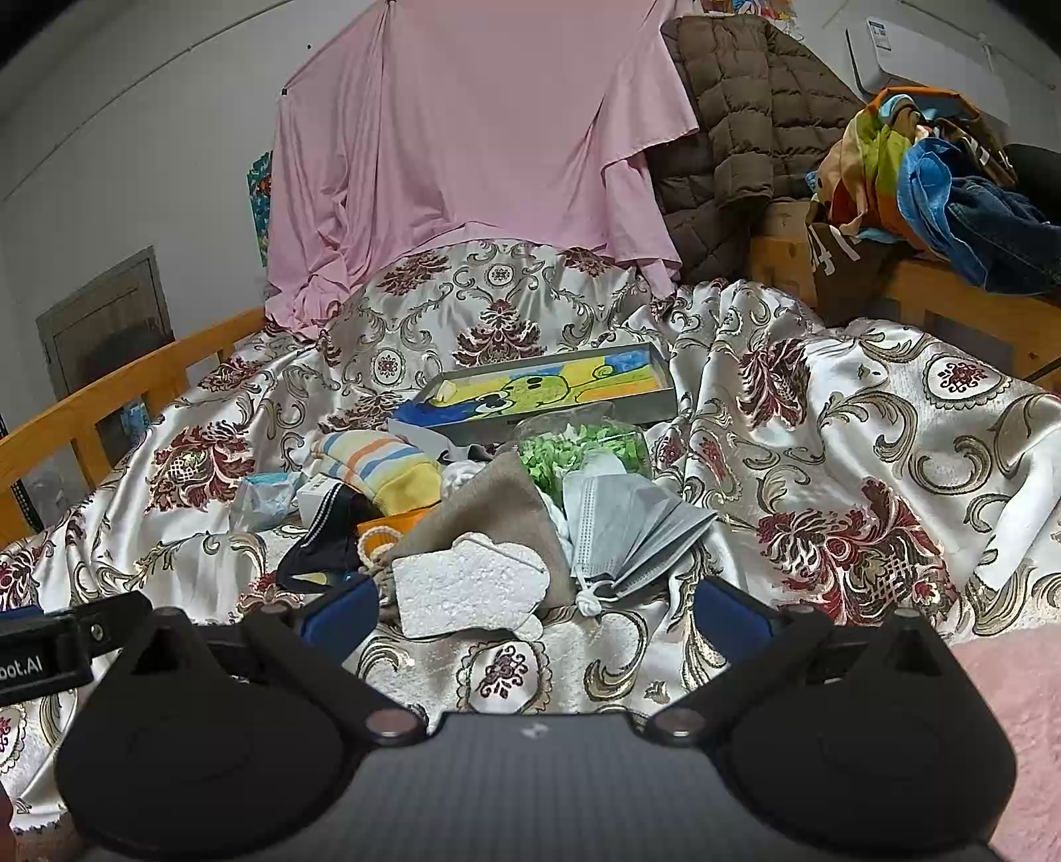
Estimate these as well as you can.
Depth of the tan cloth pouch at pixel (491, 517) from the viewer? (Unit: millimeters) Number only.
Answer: 326
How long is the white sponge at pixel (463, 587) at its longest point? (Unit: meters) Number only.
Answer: 0.10
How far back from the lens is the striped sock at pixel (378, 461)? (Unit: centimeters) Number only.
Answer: 44
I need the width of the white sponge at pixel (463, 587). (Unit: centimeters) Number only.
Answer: 6
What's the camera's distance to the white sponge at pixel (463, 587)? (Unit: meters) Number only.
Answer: 0.30
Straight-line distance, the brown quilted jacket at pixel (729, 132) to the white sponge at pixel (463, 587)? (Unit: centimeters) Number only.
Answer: 90
